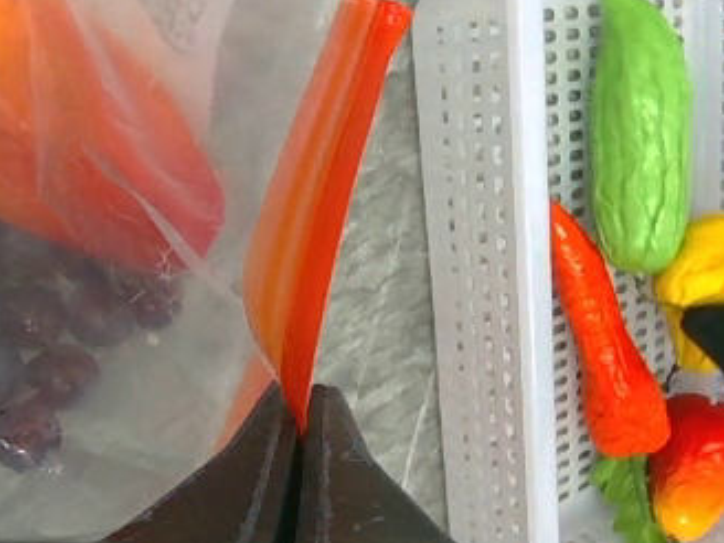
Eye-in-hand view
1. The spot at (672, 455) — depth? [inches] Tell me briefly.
The spot at (672, 455) appears at a camera distance of 17.7 inches.
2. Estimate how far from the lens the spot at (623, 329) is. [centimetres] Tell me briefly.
The distance from the camera to the spot at (623, 329) is 42.1 centimetres.
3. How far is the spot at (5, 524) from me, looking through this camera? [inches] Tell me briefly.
Relative to the camera, the spot at (5, 524) sits at a depth of 11.7 inches.
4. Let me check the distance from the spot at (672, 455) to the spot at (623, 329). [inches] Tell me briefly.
The distance from the spot at (672, 455) to the spot at (623, 329) is 3.2 inches.
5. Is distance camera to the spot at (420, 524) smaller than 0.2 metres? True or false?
True
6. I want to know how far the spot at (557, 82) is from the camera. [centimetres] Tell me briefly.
The spot at (557, 82) has a depth from the camera of 40.9 centimetres.
